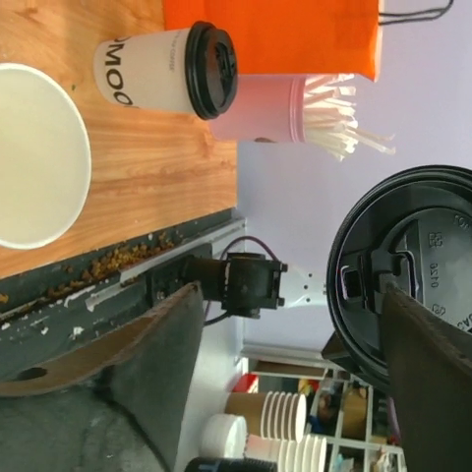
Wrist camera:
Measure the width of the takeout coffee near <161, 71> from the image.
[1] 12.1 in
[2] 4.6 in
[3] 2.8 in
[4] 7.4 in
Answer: 3
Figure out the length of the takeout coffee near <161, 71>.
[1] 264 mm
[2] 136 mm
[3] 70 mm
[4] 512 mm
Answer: 2
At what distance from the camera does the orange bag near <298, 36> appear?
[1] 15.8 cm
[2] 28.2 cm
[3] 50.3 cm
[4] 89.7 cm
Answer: 3
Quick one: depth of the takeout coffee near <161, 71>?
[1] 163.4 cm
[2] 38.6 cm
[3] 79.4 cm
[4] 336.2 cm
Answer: 2
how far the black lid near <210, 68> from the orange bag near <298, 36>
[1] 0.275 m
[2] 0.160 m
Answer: 2
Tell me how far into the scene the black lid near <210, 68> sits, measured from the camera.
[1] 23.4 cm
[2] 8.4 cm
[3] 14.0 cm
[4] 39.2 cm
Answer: 4
